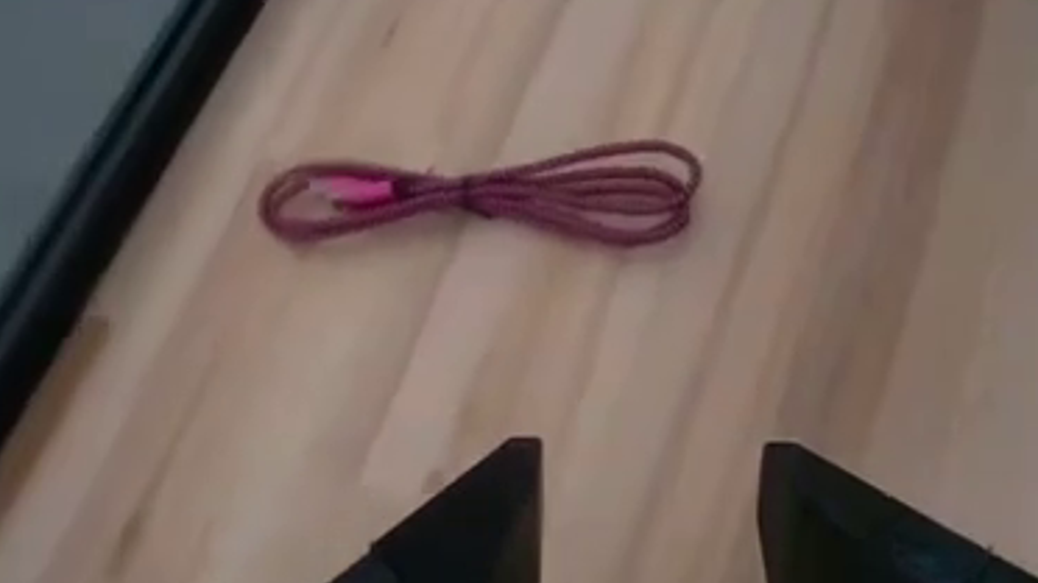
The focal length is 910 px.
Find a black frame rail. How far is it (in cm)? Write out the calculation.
Position in the image: (51, 299)
Edges: (48, 218), (112, 257)
Size in pixels = √((112 − 48)² + (257 − 218)²) = 75 px
Real size ≈ 2.6 cm
Depth = focal length × real size ÷ size in pixels = 910 × 2.6 ÷ 75 = 31.5 cm
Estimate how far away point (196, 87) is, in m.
0.357
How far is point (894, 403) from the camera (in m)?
0.252
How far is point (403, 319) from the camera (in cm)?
29.8
